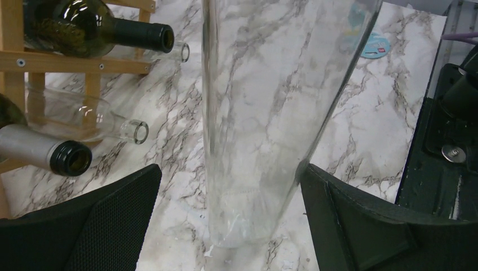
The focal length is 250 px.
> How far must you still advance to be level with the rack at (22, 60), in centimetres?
13.8 centimetres or so.
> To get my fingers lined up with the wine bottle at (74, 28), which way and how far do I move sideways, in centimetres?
Looks like 17.2 centimetres to the left.
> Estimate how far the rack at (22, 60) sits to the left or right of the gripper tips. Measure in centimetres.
Just about 21.4 centimetres to the left.
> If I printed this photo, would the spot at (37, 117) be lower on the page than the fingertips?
No.
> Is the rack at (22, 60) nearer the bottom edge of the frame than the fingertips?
No.
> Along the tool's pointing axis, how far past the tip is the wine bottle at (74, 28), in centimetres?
Still 17.8 centimetres.
